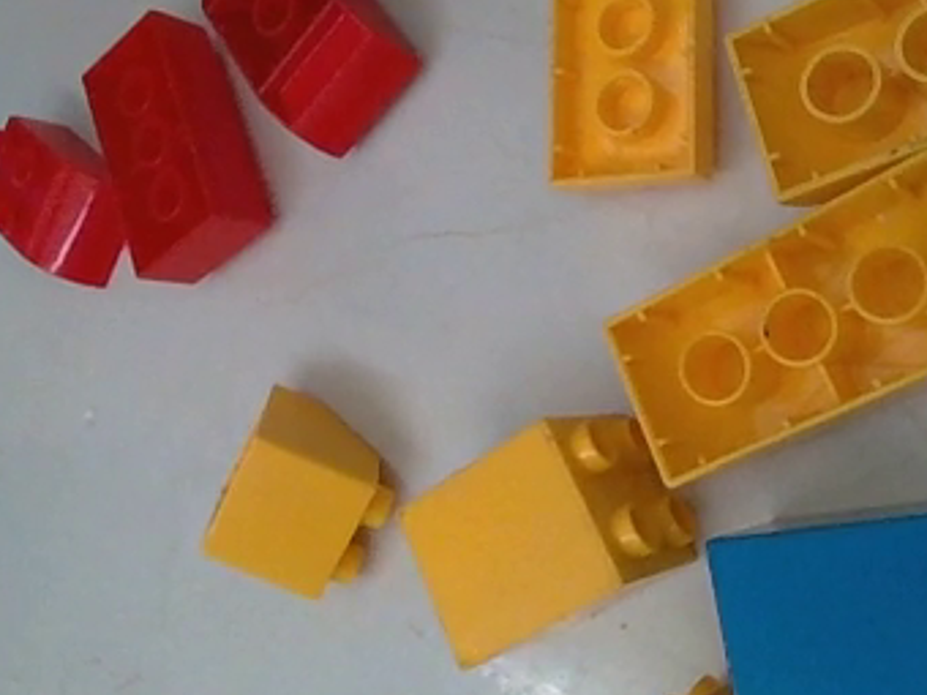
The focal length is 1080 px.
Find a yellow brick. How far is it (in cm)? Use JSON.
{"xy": [563, 516], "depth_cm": 18.4}
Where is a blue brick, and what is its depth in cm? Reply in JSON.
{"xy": [873, 630], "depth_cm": 15.4}
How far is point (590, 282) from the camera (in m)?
0.222
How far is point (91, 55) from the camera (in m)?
0.327
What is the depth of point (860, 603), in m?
0.156
